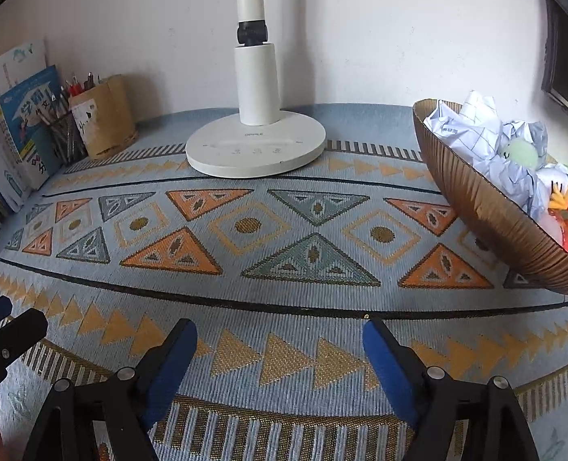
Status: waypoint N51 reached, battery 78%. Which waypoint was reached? Waypoint N51.
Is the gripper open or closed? The gripper is open.
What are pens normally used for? Pens are normally used for writing or drawing.
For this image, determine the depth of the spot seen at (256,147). Its depth is about 9.4 in.
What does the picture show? A robot gripper is over a table with a patterned cloth, with a round white stand at the back, a brown bowl of crumpled paper on the right and a pen holder on the left.
